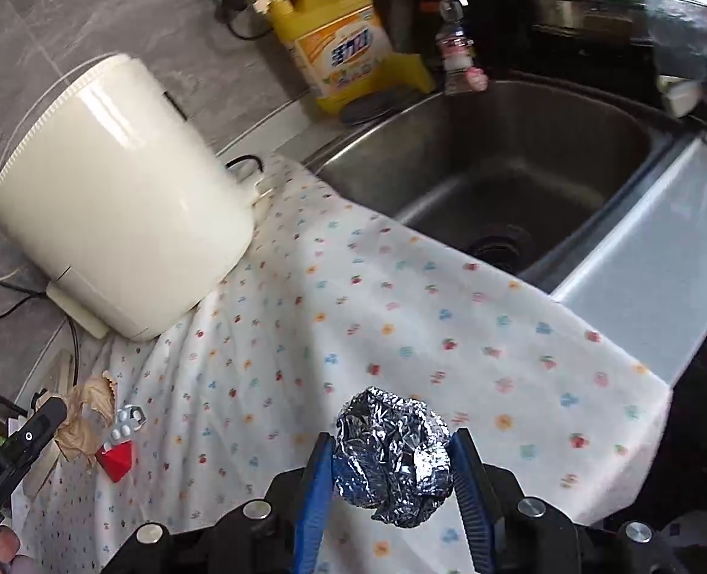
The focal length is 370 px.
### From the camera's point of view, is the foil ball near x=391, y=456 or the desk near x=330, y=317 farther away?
the desk

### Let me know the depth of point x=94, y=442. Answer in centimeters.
20.4 centimeters

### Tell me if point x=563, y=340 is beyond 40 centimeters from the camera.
no

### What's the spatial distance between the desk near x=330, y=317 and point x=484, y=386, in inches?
4.3 inches

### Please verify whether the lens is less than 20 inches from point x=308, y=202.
yes

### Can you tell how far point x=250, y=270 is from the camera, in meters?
0.354 meters

